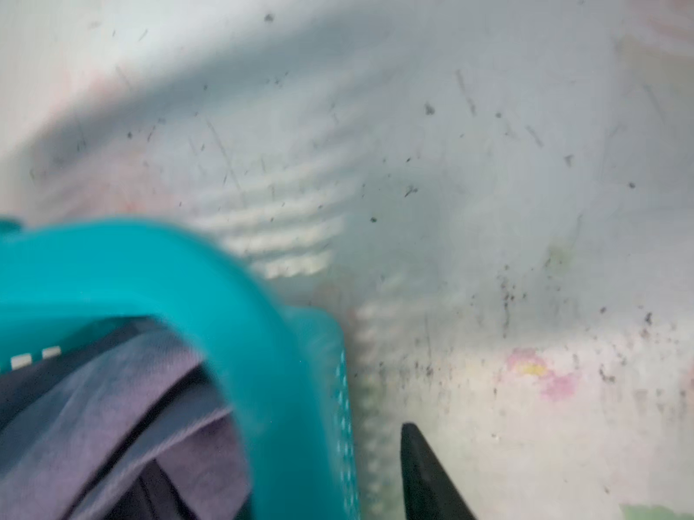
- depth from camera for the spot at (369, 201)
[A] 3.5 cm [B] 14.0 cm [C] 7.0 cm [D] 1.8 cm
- [B] 14.0 cm
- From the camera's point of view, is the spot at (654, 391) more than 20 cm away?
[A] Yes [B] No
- [B] No
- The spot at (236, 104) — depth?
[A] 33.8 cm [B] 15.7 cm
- [B] 15.7 cm
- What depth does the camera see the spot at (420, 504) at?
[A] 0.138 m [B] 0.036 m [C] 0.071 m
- [C] 0.071 m
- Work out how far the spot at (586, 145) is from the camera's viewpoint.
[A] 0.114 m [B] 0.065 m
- [A] 0.114 m
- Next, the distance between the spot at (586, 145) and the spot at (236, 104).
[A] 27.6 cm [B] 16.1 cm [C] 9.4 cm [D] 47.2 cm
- [B] 16.1 cm
